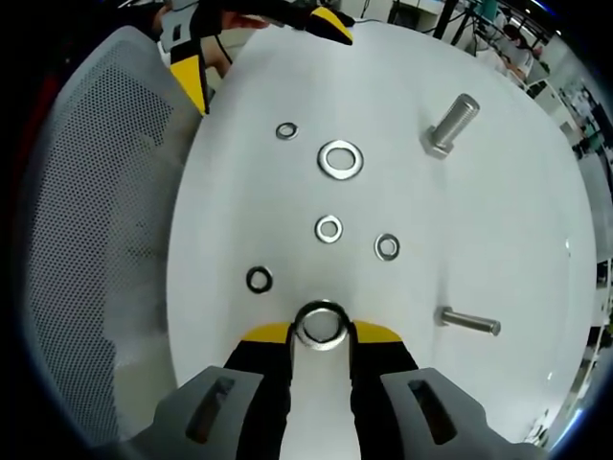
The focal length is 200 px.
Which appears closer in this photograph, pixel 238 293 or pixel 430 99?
pixel 238 293

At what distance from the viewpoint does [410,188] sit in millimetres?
145

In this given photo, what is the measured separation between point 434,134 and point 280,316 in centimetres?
19.0

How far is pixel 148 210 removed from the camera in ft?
0.54

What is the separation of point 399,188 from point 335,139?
6.5 centimetres

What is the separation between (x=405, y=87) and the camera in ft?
0.56

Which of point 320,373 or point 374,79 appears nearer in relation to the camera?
point 320,373

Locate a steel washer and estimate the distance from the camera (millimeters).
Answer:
[323,309], 124 millimeters

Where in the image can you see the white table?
(498, 172)

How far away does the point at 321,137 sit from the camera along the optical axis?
154mm

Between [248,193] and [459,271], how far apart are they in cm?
17.8

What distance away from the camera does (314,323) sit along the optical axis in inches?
4.90

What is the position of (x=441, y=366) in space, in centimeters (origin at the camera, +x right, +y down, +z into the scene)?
(10.5, 10.9, 11.6)

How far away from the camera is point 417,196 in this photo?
14.4cm

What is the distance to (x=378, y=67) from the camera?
17.8 cm

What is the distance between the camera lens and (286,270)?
0.439 ft

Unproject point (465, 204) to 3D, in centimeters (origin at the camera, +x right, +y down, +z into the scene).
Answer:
(13.5, -2.6, 14.3)

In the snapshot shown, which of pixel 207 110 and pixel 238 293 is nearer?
pixel 207 110

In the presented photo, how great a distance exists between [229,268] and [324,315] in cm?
7.3
